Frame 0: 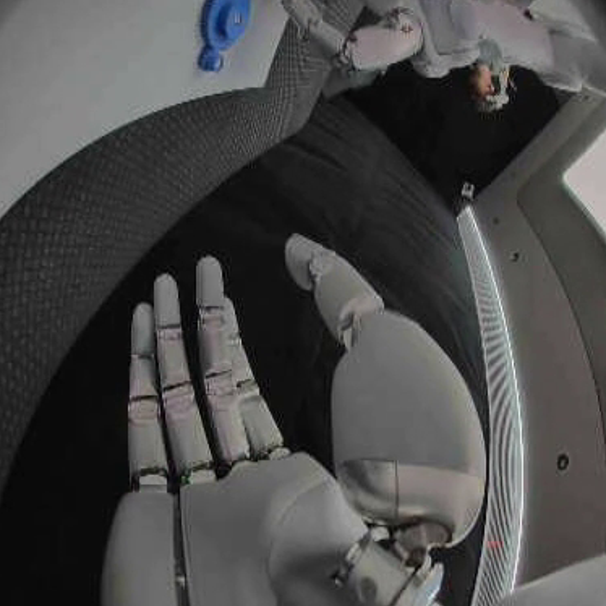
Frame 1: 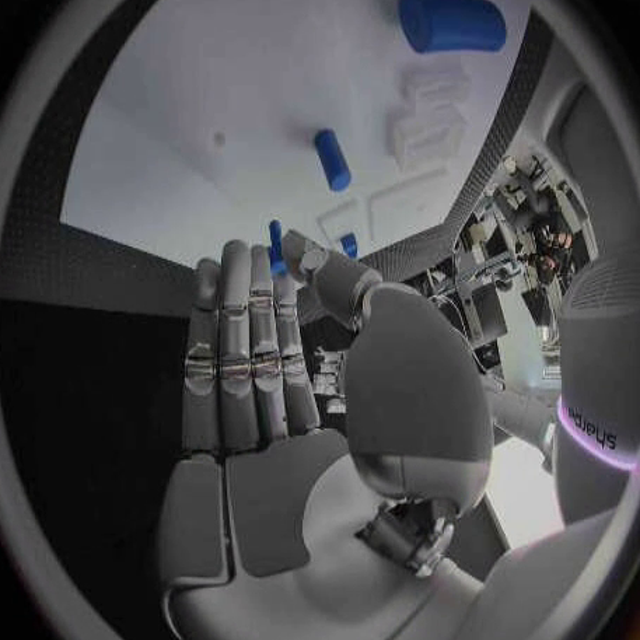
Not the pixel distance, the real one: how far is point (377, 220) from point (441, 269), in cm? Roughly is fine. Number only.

168

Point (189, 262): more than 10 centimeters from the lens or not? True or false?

True

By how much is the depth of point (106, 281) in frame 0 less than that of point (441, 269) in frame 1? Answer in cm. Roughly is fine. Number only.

134

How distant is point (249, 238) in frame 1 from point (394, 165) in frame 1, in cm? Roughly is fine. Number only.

18

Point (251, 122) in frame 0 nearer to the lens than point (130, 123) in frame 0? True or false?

False

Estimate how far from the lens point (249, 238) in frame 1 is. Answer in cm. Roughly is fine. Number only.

21

